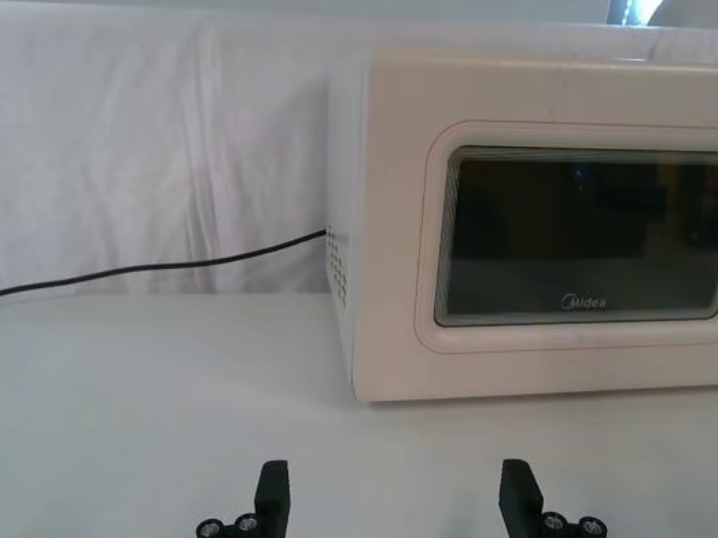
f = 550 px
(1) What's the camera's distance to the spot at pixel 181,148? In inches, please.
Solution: 24.7 inches
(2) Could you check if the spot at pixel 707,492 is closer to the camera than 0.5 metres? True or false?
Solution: true
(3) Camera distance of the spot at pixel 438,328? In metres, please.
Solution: 0.379 metres
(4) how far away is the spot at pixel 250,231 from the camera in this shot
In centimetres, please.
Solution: 66.6 centimetres
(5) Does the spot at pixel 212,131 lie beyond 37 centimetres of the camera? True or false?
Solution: true
